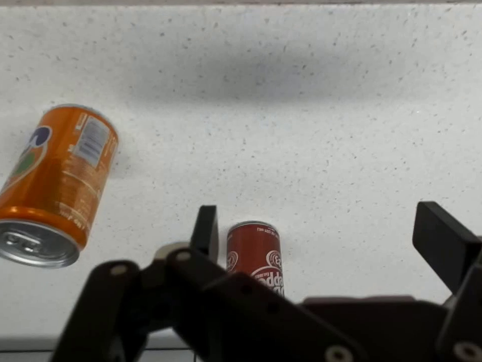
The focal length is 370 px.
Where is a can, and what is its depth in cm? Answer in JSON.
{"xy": [39, 217], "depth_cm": 20.4}
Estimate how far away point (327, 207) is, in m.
0.367
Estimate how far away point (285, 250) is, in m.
0.428
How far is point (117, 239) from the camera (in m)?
0.406
